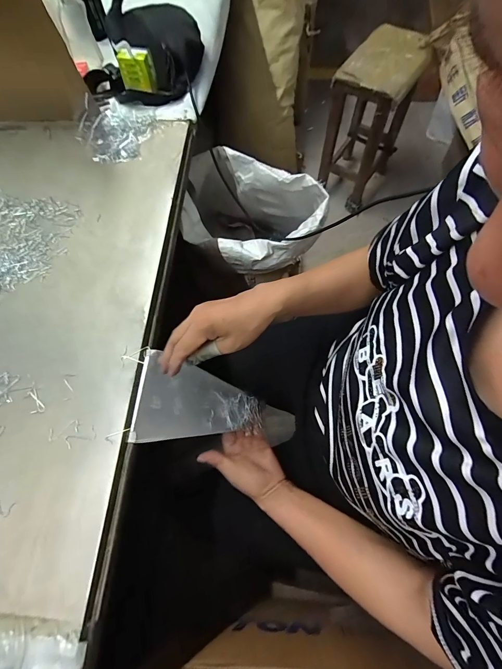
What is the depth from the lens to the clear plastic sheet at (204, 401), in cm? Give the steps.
Edge pixels: (134, 408), (264, 408)
Real size parallel to the image plane ≈ 19.4 cm
Apparent size = 264 - 134 = 130 px
Focal length ≈ 310 px
Distance from the camera = focal length × real size / apparent size = 310 × 19.4 / 130 = 46.3 cm
